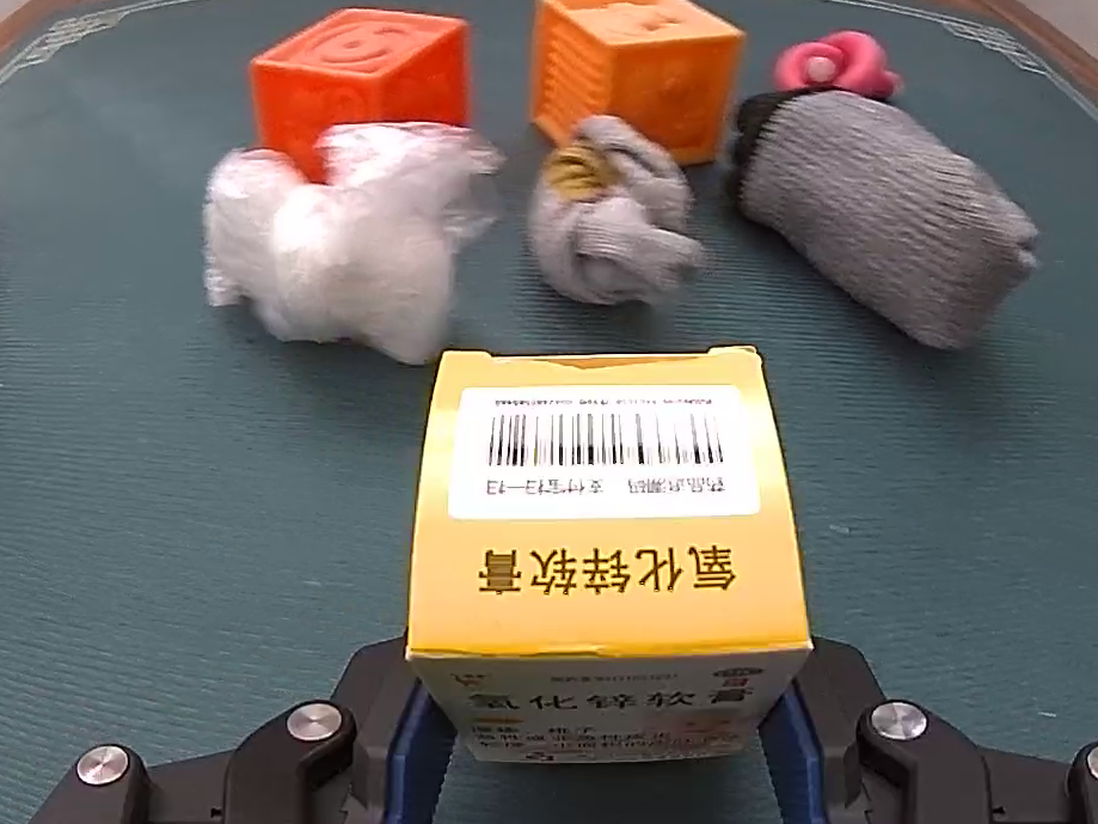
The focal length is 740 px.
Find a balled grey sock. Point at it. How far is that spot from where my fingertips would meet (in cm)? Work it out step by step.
Where the fingertips would meet: at (604, 579), depth ≈ 13.1 cm
Balled grey sock: at (612, 230), depth ≈ 17.9 cm
Forward = object depth − fingertip depth = 17.9 − 13.1 = 4.8 cm
Right of the fingertips ≈ 0.2 cm
Down from the fingertips ≈ -7.3 cm
Distance = √(forward² + right² + down²) = √(4.8² + 0.2² + (-7.3)²) = 8.7 cm
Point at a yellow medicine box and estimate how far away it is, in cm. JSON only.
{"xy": [606, 505], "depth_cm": 8.5}
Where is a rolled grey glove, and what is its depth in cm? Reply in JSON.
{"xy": [883, 213], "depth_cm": 19.1}
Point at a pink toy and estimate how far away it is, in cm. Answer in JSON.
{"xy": [835, 61], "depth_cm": 31.0}
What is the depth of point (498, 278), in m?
0.218
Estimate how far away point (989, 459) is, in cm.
18.5
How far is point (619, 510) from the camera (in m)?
0.085
